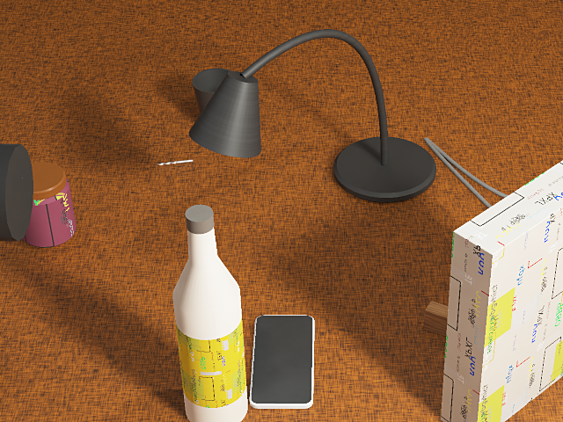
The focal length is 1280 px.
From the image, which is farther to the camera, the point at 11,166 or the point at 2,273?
the point at 2,273

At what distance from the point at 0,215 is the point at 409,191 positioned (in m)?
0.804

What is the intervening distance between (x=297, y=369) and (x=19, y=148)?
0.523 meters

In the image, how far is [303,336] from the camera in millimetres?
1640

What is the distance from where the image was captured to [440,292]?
1.710 m

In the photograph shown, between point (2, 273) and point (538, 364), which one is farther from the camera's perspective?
point (2, 273)

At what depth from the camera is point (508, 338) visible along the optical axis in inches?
56.32

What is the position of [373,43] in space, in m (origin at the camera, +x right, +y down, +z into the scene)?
(0.159, -0.290, 2.221)

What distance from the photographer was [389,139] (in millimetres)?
1961

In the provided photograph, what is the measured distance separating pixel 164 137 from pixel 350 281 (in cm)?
44.9

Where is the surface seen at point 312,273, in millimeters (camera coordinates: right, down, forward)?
(43, 86, 1747)

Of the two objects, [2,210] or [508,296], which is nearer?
[2,210]

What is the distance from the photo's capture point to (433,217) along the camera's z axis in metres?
1.836

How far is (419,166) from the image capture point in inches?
74.94

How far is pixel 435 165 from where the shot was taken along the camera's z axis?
1.909 metres

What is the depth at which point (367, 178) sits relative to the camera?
1.885 metres

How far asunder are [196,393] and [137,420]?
9.8 centimetres

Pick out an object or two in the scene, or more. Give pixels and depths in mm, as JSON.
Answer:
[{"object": "bottle", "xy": [209, 328], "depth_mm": 1425}, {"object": "phone", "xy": [282, 362], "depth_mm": 1603}]
